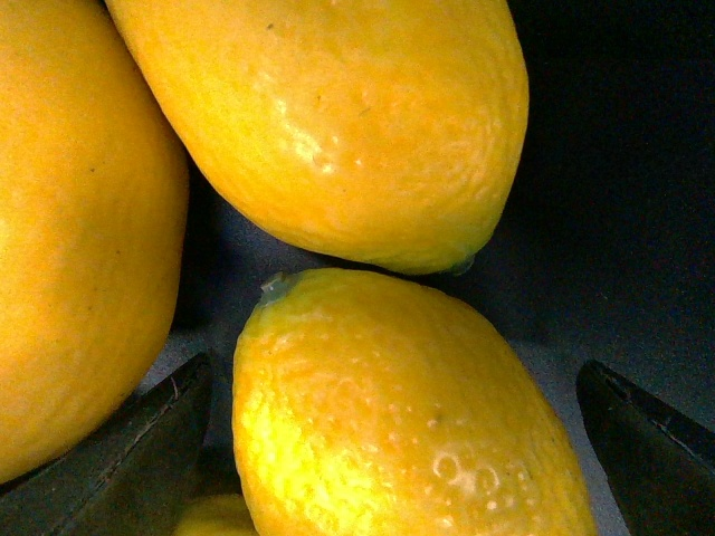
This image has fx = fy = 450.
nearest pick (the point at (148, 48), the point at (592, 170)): point at (148, 48)
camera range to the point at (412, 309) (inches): 2.9
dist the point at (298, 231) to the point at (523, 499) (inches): 2.0
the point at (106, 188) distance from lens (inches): 2.6
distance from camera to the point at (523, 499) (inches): 2.4
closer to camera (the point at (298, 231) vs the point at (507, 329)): point at (298, 231)
